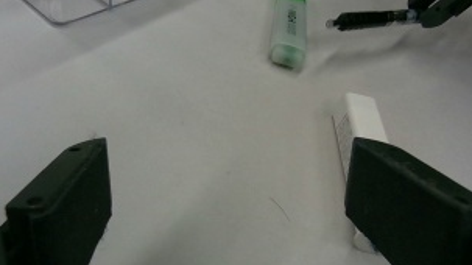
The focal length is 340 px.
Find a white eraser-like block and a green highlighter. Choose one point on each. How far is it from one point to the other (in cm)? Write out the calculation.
White eraser-like block: at (357, 119), depth: about 18.3 cm
Green highlighter: at (288, 30), depth: about 24.1 cm
Difference across the image: about 7.0 cm
Depth difference = 24.1 - 18.3 = 5.8 cm
Distance = sqrt(difference across the image^2 + depth difference^2) = sqrt(7.0^2 + 5.8^2) = 9.1 cm
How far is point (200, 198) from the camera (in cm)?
15.7
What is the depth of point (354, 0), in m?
0.328
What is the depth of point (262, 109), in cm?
20.4
